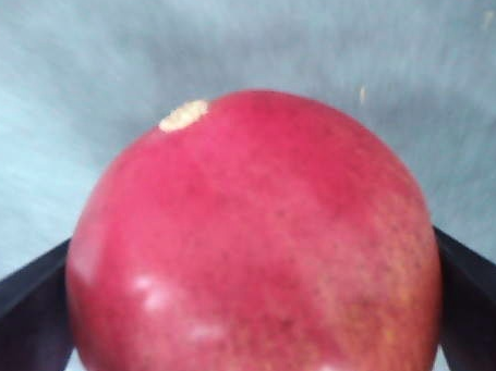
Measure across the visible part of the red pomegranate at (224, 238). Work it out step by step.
Physical size ≈ 6.7 cm
Edges: (72, 238), (435, 238)
Apparent size = 435 − 72 = 363 px
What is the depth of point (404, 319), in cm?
7.8
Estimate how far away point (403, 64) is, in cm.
14.4
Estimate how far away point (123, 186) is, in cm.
8.7
